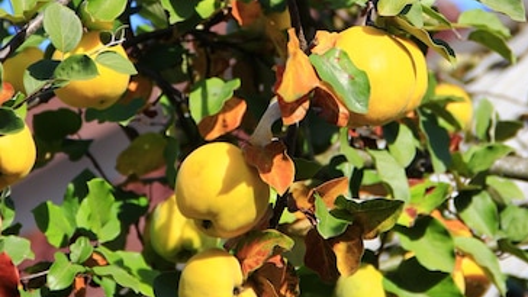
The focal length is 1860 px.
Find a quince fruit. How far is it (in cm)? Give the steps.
Pixel: (221, 190)
Edges: (192, 152), (251, 228)
Apparent size = √((251 - 192)² + (228 - 152)²) = 96 px
Physical size ≈ 7.8 cm
Distance from the camera = focal length × physical size / apparent size = 1860 × 7.8 / 96 = 151.1 cm
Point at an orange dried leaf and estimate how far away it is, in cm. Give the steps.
Pixel: (261, 249)
Edges: (240, 261), (285, 235)
Apparent size = √((285 - 240)² + (261 - 235)²) = 52 px
Physical size ≈ 4.3 cm
Distance from the camera = focal length × physical size / apparent size = 1860 × 4.3 / 52 = 153.8 cm
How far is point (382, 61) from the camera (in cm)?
150.4
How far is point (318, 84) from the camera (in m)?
1.48
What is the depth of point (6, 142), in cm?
160.0
